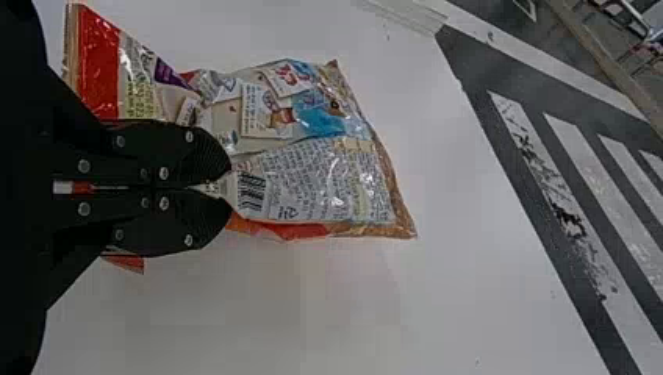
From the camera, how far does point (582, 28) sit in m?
5.94

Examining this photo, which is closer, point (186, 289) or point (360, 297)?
point (186, 289)

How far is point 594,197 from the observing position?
2.56 meters

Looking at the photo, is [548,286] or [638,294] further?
[638,294]

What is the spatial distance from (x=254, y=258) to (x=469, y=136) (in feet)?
1.32

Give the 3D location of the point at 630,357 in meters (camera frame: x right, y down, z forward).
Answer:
(1.478, 0.861, 1.698)

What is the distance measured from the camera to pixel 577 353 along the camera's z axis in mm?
374

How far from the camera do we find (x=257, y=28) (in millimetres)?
419

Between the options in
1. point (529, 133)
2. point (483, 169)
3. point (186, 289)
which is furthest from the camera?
point (529, 133)

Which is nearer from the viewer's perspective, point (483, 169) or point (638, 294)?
point (483, 169)

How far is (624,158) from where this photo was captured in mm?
3432

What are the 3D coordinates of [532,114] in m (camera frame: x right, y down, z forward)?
(1.668, -0.608, 2.878)

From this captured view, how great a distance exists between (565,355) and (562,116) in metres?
3.56

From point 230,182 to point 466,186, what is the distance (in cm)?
33.1

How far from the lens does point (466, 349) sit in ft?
1.01

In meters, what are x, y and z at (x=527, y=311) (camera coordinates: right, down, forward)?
(0.211, 0.139, 0.372)

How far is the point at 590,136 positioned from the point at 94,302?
410.4 cm

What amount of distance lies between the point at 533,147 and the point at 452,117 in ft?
7.82

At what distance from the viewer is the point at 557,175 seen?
8.053 feet

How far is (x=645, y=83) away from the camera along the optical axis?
217.70 inches

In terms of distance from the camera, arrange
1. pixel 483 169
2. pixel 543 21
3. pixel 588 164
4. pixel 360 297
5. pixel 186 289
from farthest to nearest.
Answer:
pixel 543 21 → pixel 588 164 → pixel 483 169 → pixel 360 297 → pixel 186 289

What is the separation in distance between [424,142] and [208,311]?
340 millimetres

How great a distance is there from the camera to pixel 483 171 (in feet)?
1.61
